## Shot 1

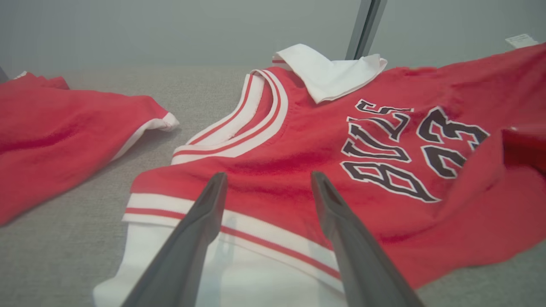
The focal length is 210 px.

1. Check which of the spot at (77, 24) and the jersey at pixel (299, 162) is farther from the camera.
The spot at (77, 24)
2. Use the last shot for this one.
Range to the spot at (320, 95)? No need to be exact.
8 in
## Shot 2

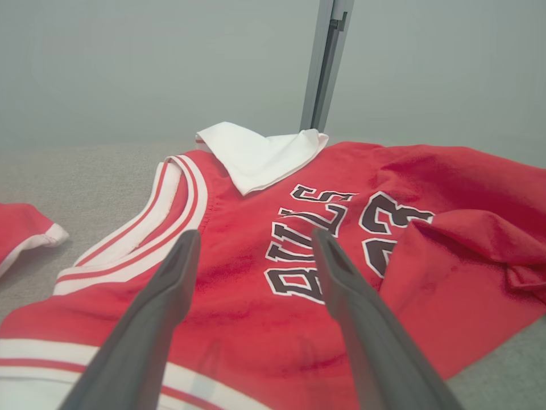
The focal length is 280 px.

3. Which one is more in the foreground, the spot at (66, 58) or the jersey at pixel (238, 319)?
The jersey at pixel (238, 319)
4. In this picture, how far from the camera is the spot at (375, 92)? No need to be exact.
27 in
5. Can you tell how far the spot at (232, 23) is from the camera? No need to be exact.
21 in
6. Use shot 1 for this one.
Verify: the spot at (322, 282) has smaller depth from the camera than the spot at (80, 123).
Yes
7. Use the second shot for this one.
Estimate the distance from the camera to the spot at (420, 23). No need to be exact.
24 in
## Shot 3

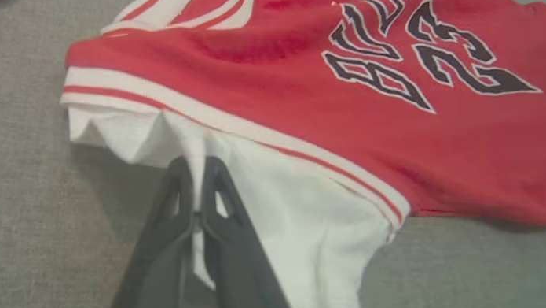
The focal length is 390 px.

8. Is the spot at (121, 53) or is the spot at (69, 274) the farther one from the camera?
The spot at (121, 53)
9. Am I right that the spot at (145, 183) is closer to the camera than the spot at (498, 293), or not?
Yes
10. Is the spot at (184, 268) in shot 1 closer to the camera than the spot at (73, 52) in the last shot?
Yes
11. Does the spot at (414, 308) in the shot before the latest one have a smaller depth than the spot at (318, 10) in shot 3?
Yes
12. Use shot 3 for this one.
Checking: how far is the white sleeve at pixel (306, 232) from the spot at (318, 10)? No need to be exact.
6 in
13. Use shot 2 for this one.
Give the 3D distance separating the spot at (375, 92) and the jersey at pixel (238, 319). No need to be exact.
27 in
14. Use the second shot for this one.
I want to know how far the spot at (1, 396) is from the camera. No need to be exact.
5 in
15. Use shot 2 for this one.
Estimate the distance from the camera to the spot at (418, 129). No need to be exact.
31 in
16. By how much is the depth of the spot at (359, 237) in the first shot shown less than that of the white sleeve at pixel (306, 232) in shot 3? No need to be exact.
3 in
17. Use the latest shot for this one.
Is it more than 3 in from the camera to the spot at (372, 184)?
Yes
